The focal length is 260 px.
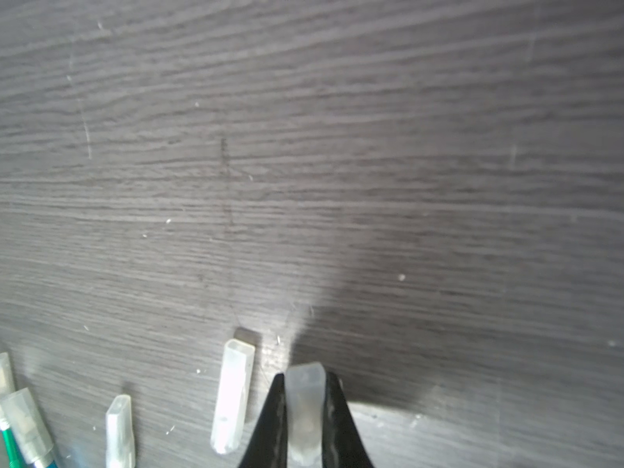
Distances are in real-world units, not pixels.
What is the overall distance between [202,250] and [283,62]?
6.7 cm

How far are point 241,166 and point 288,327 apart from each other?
0.057 meters

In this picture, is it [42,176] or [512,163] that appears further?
[42,176]

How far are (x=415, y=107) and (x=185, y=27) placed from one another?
0.077m

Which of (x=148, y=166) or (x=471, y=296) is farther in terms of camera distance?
(x=148, y=166)

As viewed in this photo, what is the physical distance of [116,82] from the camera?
96mm

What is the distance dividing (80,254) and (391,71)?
147 mm

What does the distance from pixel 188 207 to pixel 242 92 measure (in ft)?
0.143

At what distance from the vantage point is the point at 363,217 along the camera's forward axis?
0.267ft

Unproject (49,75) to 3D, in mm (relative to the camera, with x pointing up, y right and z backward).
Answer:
(60, -106, -105)

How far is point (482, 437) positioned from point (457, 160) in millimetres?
83

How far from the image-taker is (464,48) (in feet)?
0.217

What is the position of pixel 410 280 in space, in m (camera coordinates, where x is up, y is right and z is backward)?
(-0.014, 0.030, -0.081)

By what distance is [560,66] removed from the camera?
2.44 inches

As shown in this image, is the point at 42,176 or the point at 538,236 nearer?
the point at 538,236

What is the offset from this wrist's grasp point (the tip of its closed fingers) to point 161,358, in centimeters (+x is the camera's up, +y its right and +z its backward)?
(-0.3, -6.9, -2.5)

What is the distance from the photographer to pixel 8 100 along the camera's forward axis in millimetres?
114

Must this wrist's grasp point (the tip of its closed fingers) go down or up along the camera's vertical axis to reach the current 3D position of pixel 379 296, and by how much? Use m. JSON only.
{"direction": "up", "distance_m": 0.032}

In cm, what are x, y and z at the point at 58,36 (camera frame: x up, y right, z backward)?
(7.1, -9.7, -9.9)

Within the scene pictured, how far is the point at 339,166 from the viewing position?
0.080 metres

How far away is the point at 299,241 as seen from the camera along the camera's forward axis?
0.089 metres

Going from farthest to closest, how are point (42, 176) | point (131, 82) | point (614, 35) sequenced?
point (42, 176)
point (131, 82)
point (614, 35)

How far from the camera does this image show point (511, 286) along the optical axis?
7.4 centimetres

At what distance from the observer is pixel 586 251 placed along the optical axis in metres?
0.068

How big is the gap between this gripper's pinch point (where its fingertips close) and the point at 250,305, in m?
0.035

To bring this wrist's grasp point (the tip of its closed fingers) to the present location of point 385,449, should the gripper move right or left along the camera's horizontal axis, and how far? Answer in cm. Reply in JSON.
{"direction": "right", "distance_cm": 2.8}

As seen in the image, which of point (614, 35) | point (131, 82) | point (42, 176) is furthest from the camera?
point (42, 176)
